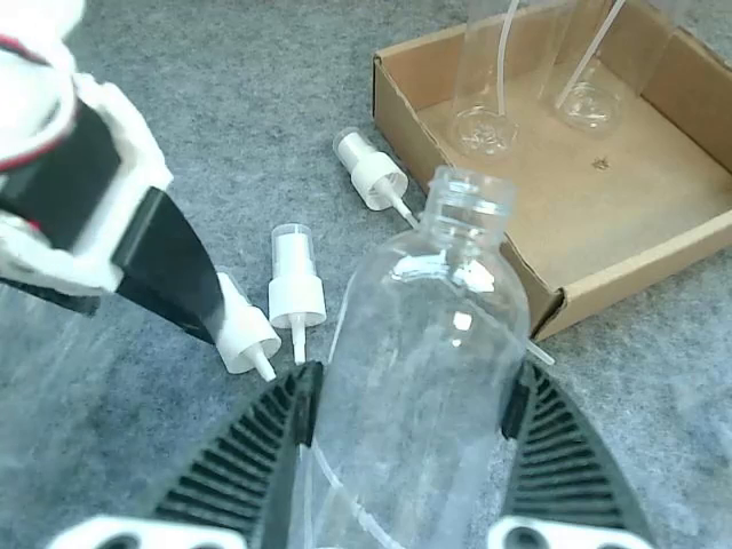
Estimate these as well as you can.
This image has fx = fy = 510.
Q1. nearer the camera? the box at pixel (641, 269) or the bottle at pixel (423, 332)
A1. The nearer one is the bottle.

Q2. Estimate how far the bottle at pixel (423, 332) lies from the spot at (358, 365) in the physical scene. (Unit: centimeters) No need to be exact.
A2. About 2 centimeters, straight-line.

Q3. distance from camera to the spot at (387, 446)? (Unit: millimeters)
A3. Its depth is about 137 millimeters.

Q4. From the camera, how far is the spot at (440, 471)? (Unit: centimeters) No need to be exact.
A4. Close to 14 centimeters.

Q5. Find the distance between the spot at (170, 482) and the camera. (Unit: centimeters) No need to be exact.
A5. About 10 centimeters from the camera.

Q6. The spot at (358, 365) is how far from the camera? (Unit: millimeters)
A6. Approximately 138 millimeters.

